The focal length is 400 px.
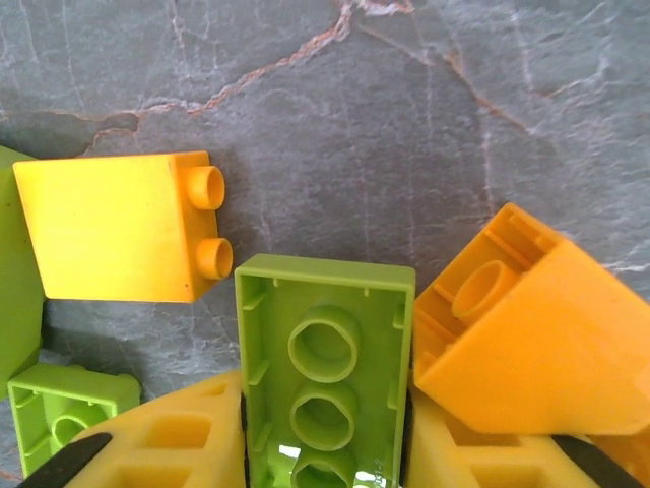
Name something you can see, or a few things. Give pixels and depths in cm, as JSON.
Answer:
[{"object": "olive-green brick", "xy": [325, 367], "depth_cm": 8.1}, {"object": "orange brick", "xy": [113, 227], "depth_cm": 8.3}]

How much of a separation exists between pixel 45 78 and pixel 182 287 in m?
0.062

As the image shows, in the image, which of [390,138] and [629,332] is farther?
[390,138]

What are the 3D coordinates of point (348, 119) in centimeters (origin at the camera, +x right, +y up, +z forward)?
(0.4, 2.6, 8.4)

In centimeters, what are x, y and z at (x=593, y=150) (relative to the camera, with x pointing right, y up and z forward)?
(5.2, 1.8, 7.7)

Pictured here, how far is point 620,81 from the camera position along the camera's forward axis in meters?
0.074

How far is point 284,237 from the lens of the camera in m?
0.094

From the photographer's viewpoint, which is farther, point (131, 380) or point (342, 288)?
point (131, 380)

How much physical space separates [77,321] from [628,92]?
142 mm

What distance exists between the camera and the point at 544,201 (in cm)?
8.1

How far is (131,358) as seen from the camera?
11.2 centimetres

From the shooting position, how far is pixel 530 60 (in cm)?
7.5

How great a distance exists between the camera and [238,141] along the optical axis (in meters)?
0.090

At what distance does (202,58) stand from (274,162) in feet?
0.089

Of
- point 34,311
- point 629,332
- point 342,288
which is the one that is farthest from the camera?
point 34,311

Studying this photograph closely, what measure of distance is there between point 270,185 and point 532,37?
60 mm

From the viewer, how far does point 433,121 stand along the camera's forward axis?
81 mm

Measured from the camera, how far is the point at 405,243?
0.089m
